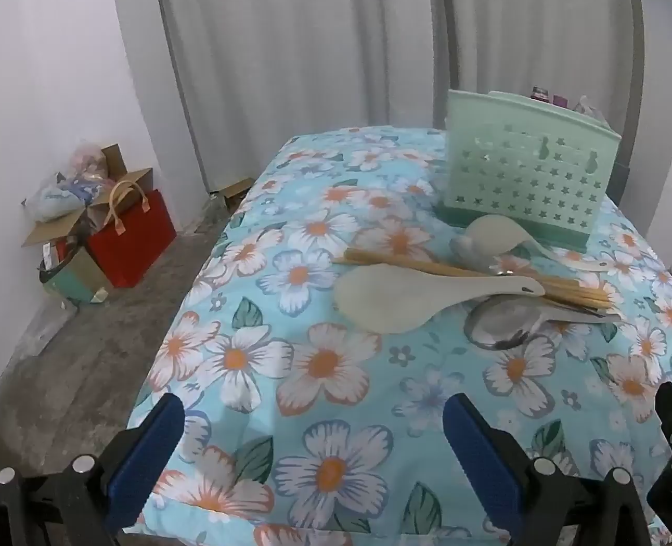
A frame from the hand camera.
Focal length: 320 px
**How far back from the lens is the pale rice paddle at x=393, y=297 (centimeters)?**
22.5 centimetres, roughly.

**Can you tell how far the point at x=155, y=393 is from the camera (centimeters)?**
It's roughly 18.0 centimetres from the lens.

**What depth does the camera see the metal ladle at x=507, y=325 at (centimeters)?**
The camera is 20.0 centimetres from the metal ladle at x=507, y=325.

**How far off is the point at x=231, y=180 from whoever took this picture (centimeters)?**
140.9 centimetres, roughly.

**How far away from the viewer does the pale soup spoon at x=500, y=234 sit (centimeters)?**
It's 25.7 centimetres away.

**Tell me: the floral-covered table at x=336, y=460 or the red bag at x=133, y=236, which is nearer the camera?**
It looks like the floral-covered table is nearer.

